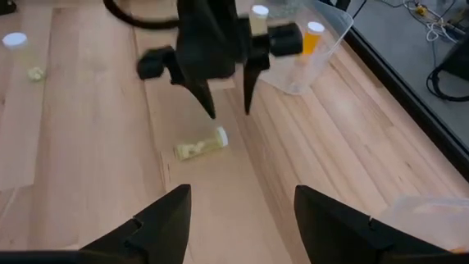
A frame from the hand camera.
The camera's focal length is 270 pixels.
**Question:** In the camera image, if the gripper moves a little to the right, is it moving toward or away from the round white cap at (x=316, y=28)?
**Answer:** toward

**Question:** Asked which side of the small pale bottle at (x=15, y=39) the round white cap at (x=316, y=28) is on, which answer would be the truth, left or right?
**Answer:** right

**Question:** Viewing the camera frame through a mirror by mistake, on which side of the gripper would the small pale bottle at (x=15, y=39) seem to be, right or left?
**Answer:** right

